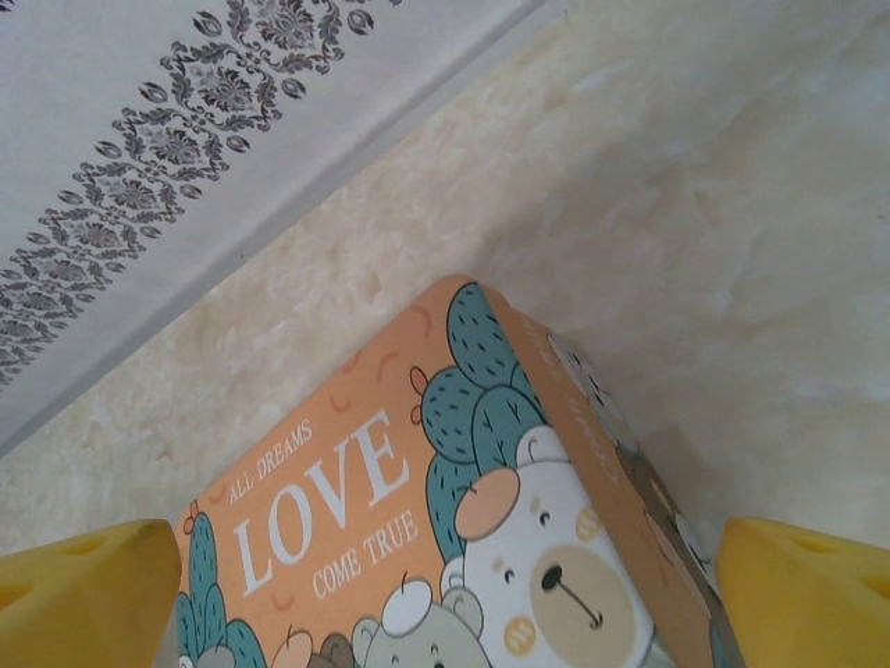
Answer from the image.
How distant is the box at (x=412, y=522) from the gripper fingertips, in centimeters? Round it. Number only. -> 6
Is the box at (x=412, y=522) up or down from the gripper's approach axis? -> down
